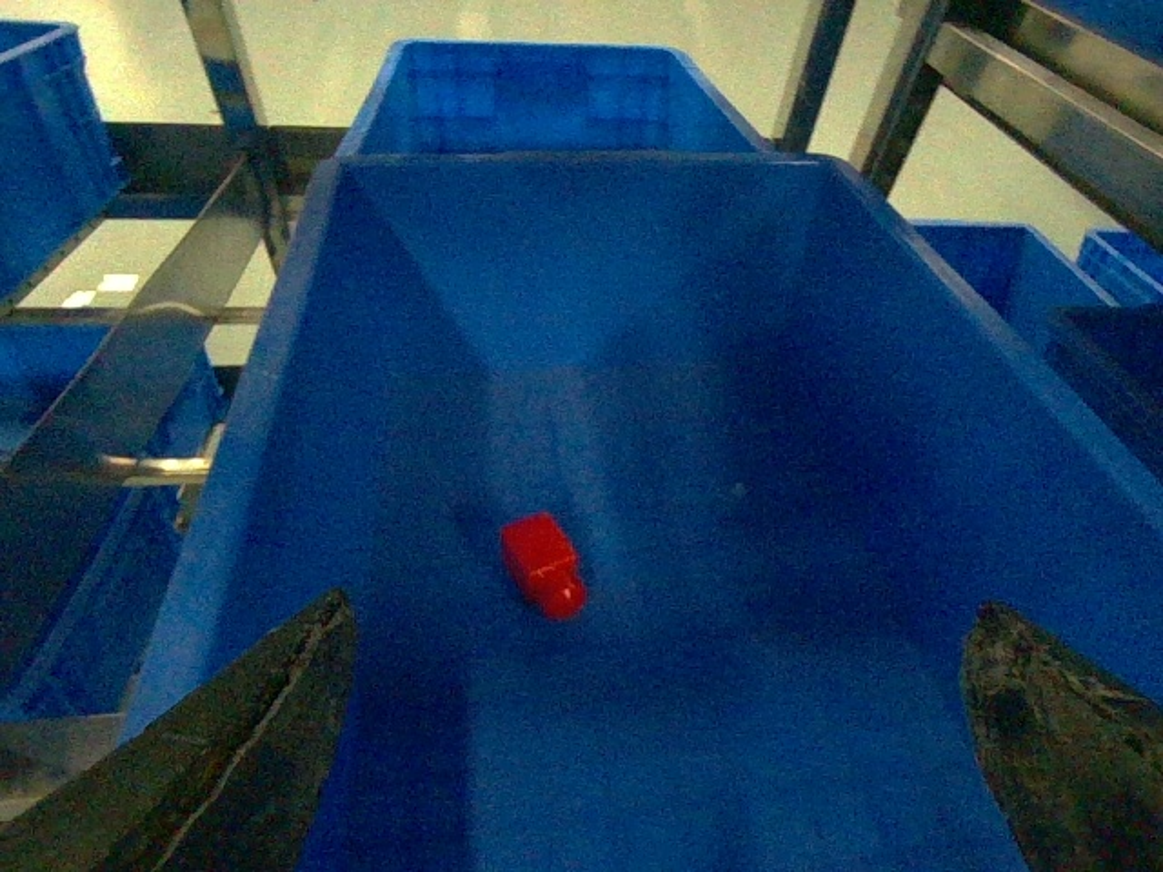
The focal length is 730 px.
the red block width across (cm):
3.9
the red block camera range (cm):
40.2
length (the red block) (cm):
6.3
